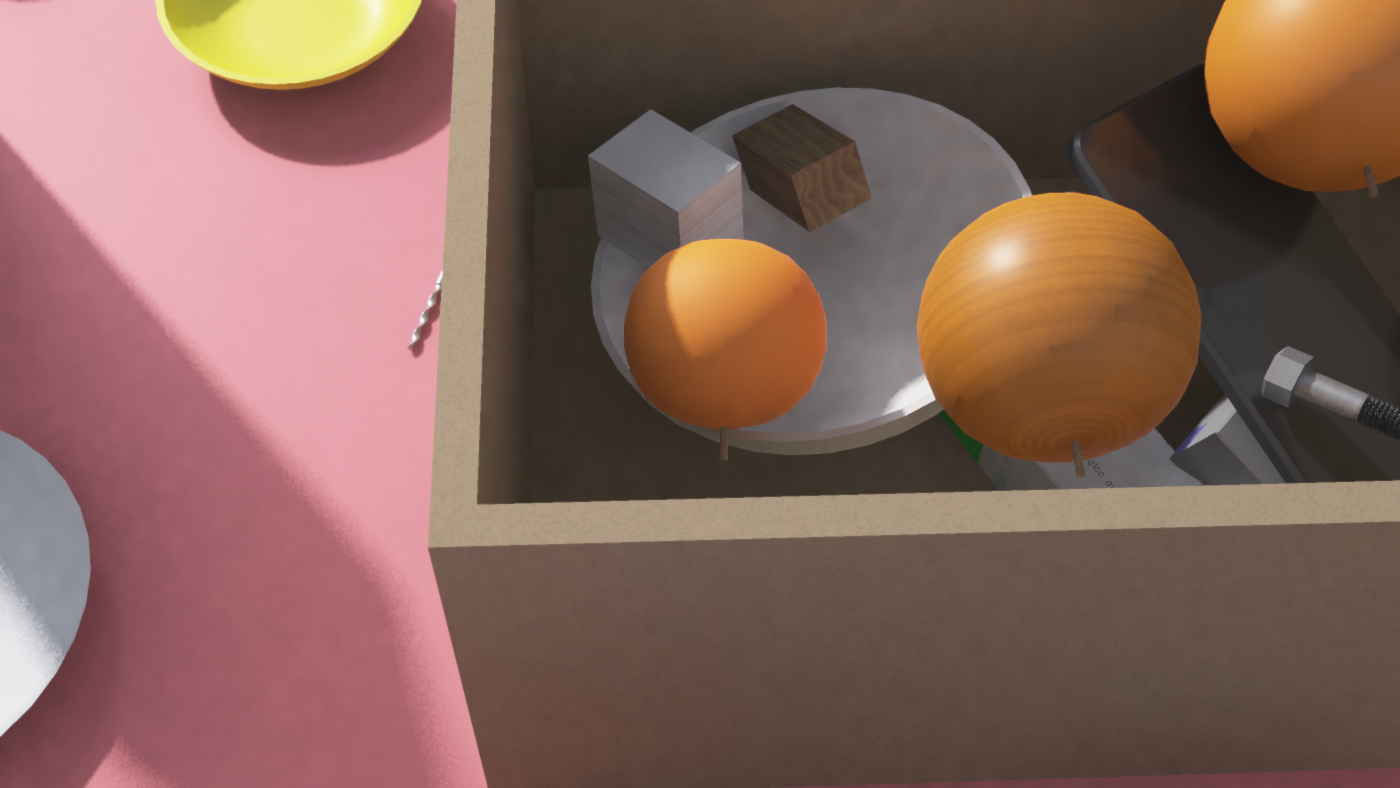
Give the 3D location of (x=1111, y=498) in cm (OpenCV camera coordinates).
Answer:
(10.1, 2.6, 42.6)

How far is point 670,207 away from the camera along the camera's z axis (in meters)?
0.561

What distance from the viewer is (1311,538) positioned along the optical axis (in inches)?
16.92

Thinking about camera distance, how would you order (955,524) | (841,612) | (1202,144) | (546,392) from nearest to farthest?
(955,524), (841,612), (1202,144), (546,392)

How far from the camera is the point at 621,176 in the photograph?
1.873 ft

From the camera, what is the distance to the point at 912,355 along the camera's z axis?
595 millimetres

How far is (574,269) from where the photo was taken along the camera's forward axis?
671 mm

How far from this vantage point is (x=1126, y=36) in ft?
2.075

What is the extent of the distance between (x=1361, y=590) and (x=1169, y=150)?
186 mm

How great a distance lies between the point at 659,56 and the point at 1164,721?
290mm

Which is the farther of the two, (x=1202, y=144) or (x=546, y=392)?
(x=546, y=392)

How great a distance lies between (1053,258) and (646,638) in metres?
0.150

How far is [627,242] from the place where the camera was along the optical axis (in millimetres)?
595

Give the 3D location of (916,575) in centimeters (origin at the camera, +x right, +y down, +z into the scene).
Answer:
(5.4, 4.6, 43.9)

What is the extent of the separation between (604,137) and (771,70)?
72 mm

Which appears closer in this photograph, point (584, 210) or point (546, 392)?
point (546, 392)

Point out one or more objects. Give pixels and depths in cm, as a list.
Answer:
- phone (1254,276): 57.7 cm

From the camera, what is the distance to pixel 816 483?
2.035 feet
